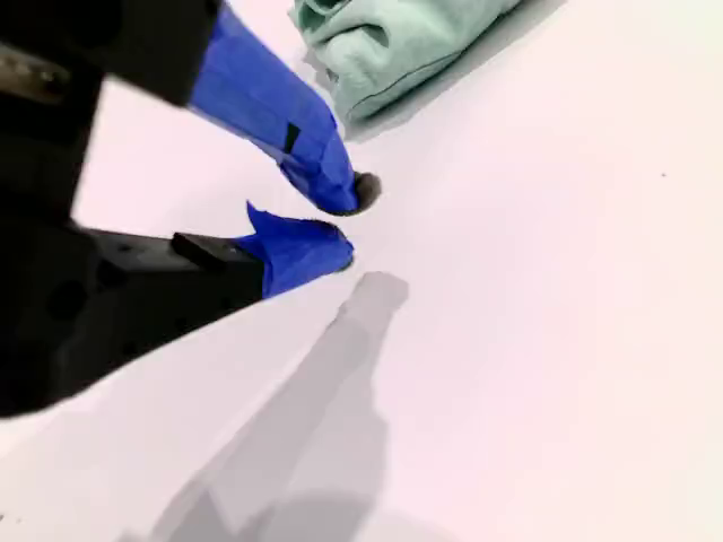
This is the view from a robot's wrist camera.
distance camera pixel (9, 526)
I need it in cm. ~16.7cm
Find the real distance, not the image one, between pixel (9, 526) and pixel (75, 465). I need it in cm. ~2.9cm
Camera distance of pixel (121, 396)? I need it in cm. ~18.5cm
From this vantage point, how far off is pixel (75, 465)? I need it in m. ~0.172m
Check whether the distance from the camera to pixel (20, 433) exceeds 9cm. yes
